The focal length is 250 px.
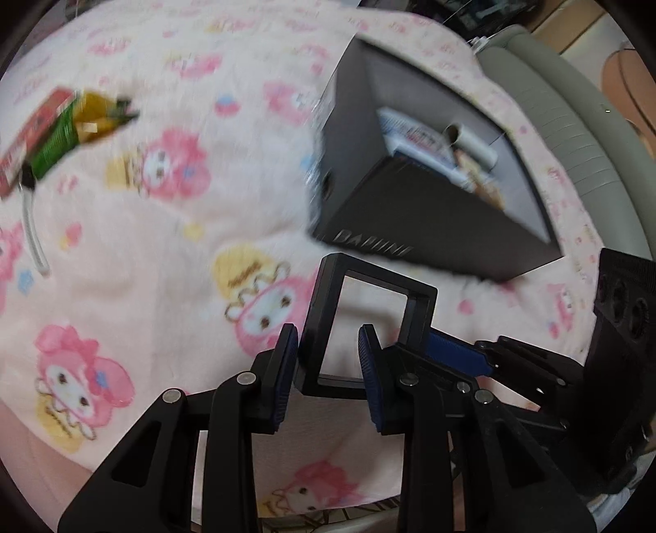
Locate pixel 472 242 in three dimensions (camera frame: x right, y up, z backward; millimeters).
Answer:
(130, 22, -197)

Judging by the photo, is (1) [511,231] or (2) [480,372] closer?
(2) [480,372]

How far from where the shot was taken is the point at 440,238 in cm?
19.4

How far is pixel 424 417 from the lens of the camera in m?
0.059

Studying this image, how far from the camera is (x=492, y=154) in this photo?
1.060 feet

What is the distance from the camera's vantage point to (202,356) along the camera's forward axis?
0.133 meters

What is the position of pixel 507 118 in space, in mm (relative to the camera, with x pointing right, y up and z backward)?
(522, 429, -488)

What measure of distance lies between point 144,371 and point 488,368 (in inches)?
8.16

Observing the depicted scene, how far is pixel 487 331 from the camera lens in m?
0.228

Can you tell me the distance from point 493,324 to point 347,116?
0.262 m

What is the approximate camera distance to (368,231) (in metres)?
0.189

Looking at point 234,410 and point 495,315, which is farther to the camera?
point 495,315

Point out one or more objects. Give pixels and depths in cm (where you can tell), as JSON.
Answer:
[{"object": "pink cartoon-print blanket", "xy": [164, 254], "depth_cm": 14.2}, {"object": "white stick", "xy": [33, 238]}, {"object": "black box", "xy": [431, 222], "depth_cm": 17.2}]

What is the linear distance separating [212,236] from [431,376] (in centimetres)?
15.9

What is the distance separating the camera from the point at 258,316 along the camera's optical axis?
0.516 ft

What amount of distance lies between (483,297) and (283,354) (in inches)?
10.15

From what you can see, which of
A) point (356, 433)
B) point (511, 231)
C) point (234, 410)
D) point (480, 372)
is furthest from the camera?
point (511, 231)

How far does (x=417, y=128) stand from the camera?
0.880 feet
